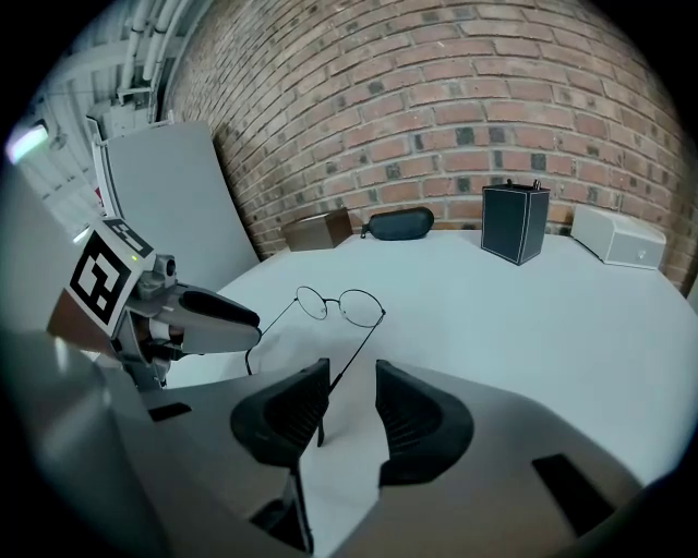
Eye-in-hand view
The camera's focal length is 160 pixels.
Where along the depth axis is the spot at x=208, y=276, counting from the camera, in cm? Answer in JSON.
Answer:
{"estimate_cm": 60.6}
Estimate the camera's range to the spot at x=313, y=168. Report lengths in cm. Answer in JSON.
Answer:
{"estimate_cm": 48.0}
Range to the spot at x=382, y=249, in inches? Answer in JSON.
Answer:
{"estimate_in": 15.1}
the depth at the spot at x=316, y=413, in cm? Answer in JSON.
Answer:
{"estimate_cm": 8.4}
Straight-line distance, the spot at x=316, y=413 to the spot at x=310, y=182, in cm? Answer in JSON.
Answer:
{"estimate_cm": 61.8}
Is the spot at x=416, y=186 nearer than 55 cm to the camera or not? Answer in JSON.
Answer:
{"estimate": true}
